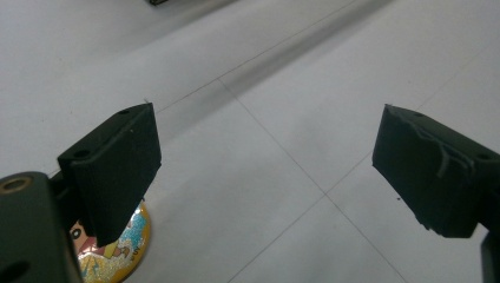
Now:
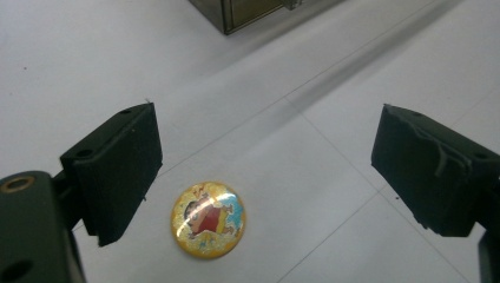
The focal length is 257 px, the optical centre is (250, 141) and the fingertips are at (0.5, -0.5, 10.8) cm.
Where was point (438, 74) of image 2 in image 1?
[398, 55]
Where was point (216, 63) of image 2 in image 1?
[141, 36]
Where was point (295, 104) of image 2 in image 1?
[230, 87]
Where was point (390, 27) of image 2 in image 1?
[348, 3]
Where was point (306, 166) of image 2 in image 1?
[238, 164]
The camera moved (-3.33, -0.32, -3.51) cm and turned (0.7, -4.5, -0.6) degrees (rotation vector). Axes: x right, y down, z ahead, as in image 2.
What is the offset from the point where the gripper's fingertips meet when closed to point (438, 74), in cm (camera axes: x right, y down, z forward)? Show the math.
Same point in image 1: (398, 55)
Lens distortion: small
Without the rotation = (398, 55) rotated by (-0.7, 4.5, 0.6) degrees = (426, 56)
Shift in y = 56 - 74 = -18 px
Pixels from centre = 56 - 141 = -85 px
Depth = (focal length * move down - pixels from centre * move ahead) / shift = (257 * (-0.32) - (-85) * (-3.51)) / (-18) = (-82.24 - 298.35) / (-18) = -380.59 / (-18) = 21.1 cm
Right of the camera ~ 15.6 cm
Down from the camera ~ -5.6 cm
Offset = (right, down, depth) - fingertips = (15.6, -5.6, 21.1) - (0.5, -0.5, 10.8) = (15.1, -5.1, 10.3) cm
Between the fingers? no
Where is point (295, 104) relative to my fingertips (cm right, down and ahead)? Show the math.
Same point in image 1: (230, 87)
Lens distortion: small
Without the rotation = (230, 87) rotated by (-0.7, 4.5, 0.6) degrees = (251, 90)
Shift in x = 251 - 295 = -44 px
Pixels from centre = 251 - 250 = 1 px
Depth = (focal length * move right - pixels from centre * move ahead) / shift = (257 * (-3.33) - 1 * (-3.51)) / (-44) = (-855.81 - (-3.51)) / (-44) = -852.3 / (-44) = 19.4 cm
Right of the camera = (x - centre x) * depth / focal length = (295 - 250) * 19.4 / 257 = 3.4 cm
Down from the camera = (y - centre y) * depth / focal length = (104 - 141) * 19.4 / 257 = -2.8 cm
Offset = (right, down, depth) - fingertips = (3.4, -2.8, 19.4) - (0.5, -0.5, 10.8) = (2.9, -2.3, 8.6) cm
Between the fingers? no
